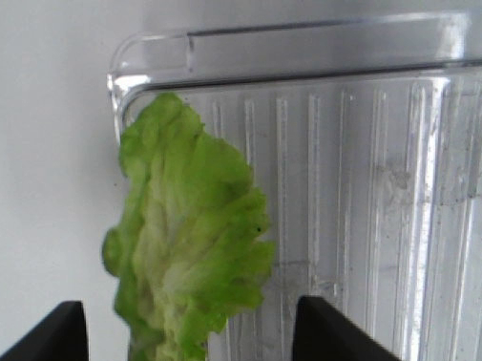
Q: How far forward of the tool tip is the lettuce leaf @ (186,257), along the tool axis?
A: 1.5in
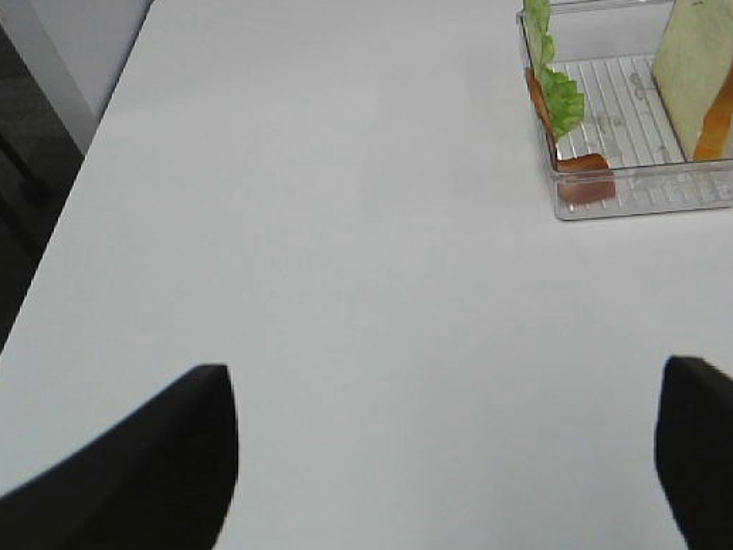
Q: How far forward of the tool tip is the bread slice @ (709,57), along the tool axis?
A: 14.3in
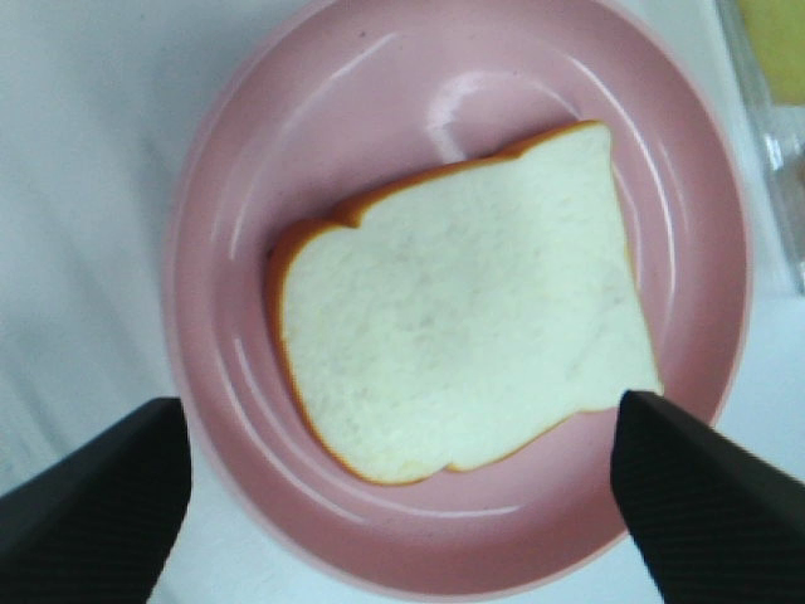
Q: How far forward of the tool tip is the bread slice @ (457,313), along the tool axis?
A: 3.2in
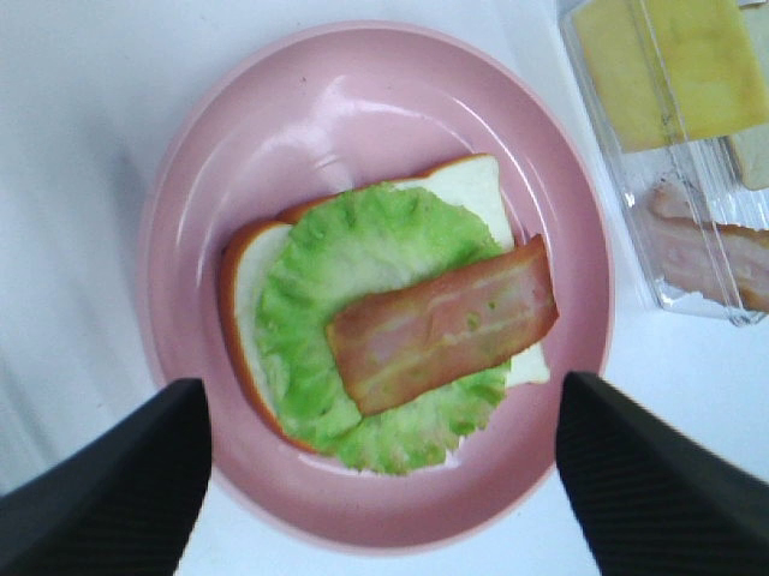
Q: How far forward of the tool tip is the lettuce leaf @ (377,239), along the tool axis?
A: 4.6in
